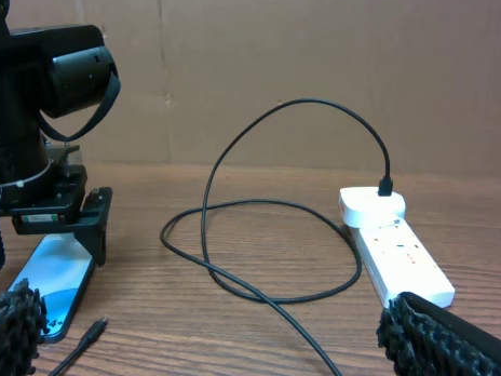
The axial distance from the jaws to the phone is 22.6 cm.
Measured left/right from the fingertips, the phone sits 17.6 cm to the left.
